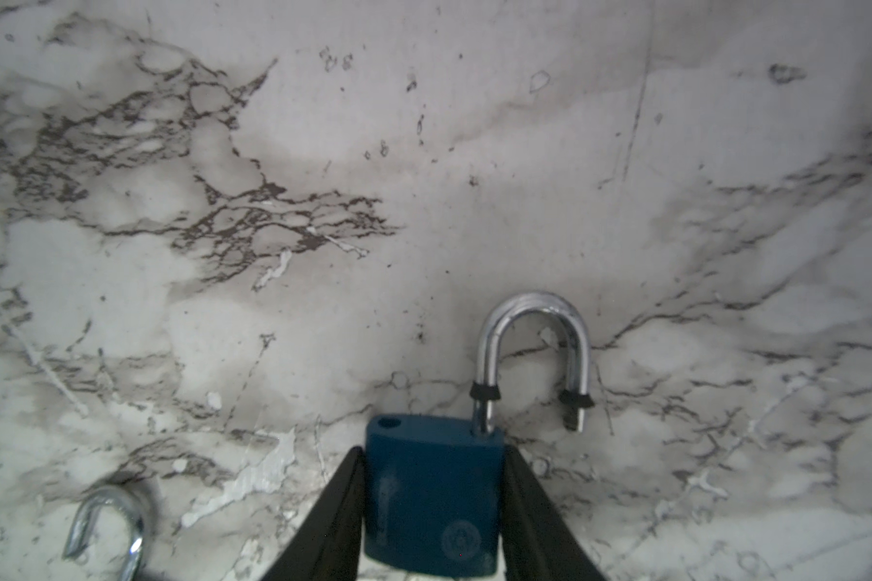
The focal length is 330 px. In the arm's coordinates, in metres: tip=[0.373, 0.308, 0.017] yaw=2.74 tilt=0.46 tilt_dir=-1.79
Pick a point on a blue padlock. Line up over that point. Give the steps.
Blue padlock: at (434, 495)
Going straight down, the gripper lands at: (433, 466)
Error right in the image ~ 0.002 m
Error up in the image ~ -0.001 m
Image right, in the arm's axes = (cos(yaw), sin(yaw)) = (cos(2.74), sin(2.74)) = (-0.920, 0.391)
Image up, in the arm's axes = (-sin(yaw), cos(yaw)) = (-0.391, -0.920)
Move = error right * image right + error up * image up = 0.002 * (-0.920, 0.391) + (-0.001) * (-0.391, -0.920) = (-0.001, 0.002) m
Target = tip + move = (0.373, 0.308) + (-0.001, 0.002) = (0.372, 0.310) m
Distance to move = sqrt((-0.001)**2 + 0.002**2) = 0.002 m
Lined up already (within 0.02 m)? 0.002 < 0.02, so yes
